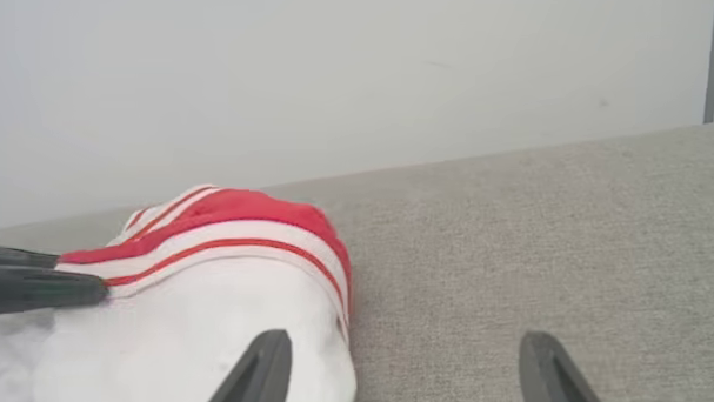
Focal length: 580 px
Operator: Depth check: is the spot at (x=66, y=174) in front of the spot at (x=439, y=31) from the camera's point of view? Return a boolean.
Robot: false
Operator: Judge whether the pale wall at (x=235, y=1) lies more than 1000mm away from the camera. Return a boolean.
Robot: false
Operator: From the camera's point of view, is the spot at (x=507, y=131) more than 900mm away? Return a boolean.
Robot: false
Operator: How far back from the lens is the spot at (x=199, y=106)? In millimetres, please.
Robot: 638mm
